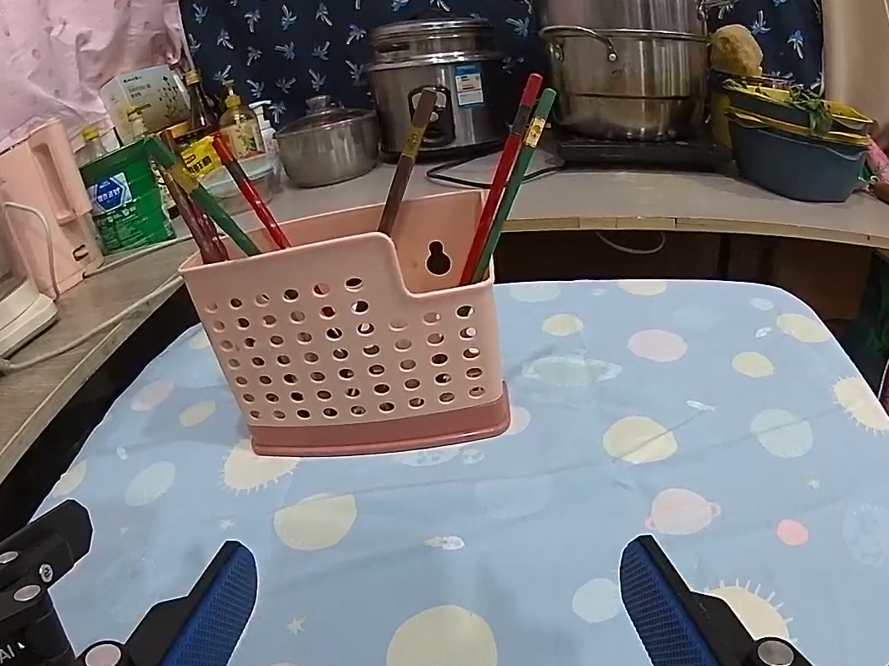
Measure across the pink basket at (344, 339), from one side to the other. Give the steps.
Physical size ~ 15.9 cm
Edges: (328, 213), (364, 452)
Apparent size = sqrt((364 - 328)**2 + (452 - 213)**2) = 242 px
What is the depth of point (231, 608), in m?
0.097
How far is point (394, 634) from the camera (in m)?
0.239
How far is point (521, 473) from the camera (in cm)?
31.0
